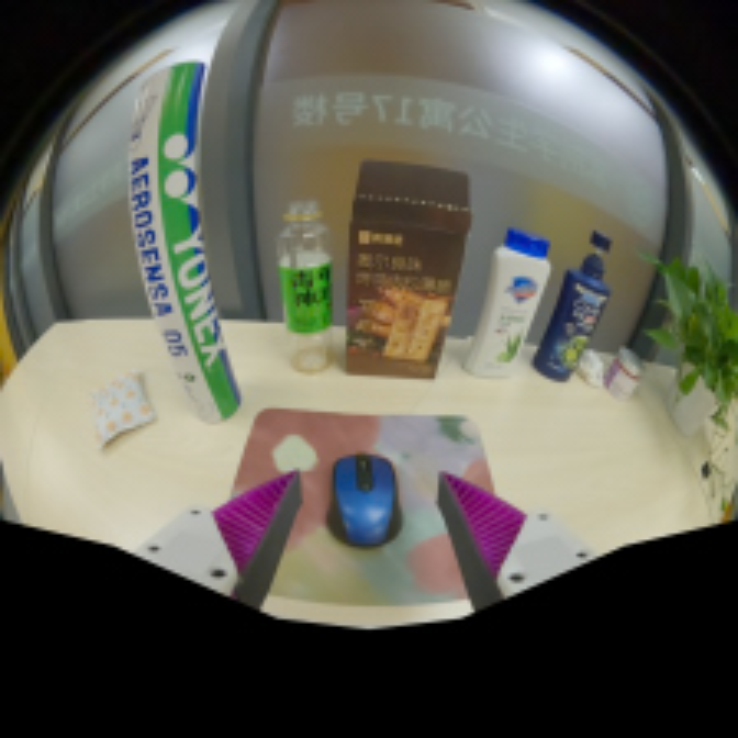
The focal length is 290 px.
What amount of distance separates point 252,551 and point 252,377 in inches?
12.22

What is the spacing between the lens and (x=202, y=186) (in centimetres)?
33.9

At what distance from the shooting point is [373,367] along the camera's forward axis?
0.366 m

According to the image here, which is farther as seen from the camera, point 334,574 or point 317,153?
point 317,153

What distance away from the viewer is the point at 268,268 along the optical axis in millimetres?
515

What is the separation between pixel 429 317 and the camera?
1.038ft

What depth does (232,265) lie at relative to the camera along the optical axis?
1.423ft

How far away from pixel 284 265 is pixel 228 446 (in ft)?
0.670

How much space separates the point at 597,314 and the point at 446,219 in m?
0.261

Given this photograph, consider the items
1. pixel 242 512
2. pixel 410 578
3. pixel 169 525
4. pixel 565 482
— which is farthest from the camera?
pixel 565 482

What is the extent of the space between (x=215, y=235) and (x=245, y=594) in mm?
500

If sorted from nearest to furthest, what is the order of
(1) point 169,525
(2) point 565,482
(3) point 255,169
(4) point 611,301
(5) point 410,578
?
1. (1) point 169,525
2. (5) point 410,578
3. (2) point 565,482
4. (3) point 255,169
5. (4) point 611,301

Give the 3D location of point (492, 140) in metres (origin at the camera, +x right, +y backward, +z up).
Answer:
(0.202, -0.323, 0.375)

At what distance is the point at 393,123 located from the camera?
32.8 cm

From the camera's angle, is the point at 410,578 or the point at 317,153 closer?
the point at 410,578

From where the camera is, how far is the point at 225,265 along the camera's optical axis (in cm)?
43.4

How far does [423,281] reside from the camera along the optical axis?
0.944 ft

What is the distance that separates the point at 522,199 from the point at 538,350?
26.7 centimetres

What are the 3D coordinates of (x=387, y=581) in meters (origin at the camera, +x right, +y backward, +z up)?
(0.014, -0.183, -0.171)

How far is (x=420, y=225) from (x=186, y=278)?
0.217 meters

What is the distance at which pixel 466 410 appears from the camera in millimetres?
337

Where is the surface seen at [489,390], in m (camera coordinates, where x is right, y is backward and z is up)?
(0.161, -0.365, -0.030)

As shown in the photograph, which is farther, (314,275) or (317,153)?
(317,153)
